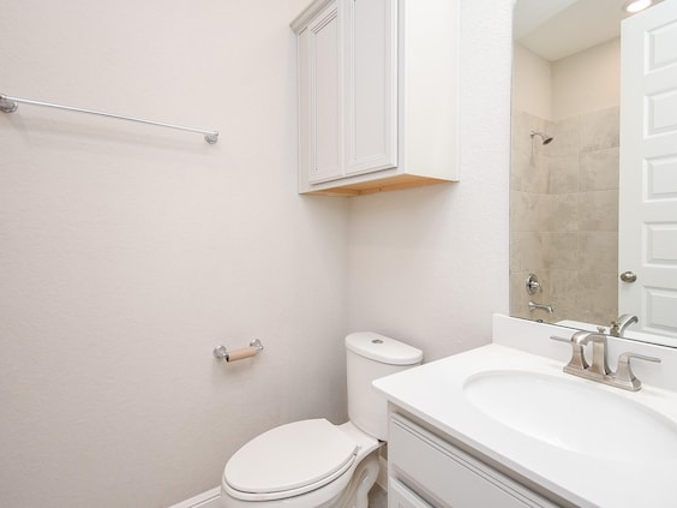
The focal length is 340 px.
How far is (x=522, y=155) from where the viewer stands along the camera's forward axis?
1.13 meters

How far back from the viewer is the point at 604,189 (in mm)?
950

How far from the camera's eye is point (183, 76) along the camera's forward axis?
1.34 metres

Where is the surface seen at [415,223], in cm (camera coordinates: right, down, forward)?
(33, -13, 145)

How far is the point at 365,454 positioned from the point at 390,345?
0.43 m

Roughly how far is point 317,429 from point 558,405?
0.86 meters

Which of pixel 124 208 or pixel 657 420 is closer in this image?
pixel 657 420

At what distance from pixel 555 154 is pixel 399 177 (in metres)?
0.49

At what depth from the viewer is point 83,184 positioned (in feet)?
3.83

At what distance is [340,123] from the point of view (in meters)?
1.34

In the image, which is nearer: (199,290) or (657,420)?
(657,420)

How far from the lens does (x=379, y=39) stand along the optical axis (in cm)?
115

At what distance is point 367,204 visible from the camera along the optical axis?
67.3 inches

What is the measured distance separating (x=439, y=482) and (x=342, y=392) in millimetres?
1199

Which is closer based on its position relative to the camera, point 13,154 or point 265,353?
point 13,154

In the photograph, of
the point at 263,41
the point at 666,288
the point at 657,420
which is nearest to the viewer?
the point at 657,420

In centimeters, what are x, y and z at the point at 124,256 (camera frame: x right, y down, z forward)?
(-80, 1, 125)

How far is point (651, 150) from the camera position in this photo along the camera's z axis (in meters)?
0.86

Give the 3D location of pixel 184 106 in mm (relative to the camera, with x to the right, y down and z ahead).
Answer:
(-619, -592, 1346)

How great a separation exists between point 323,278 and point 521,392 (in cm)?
105

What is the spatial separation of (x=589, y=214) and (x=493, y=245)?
287 mm

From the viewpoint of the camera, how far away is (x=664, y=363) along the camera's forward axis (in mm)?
817

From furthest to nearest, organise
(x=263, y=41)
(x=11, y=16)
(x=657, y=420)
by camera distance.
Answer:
(x=263, y=41) > (x=11, y=16) > (x=657, y=420)
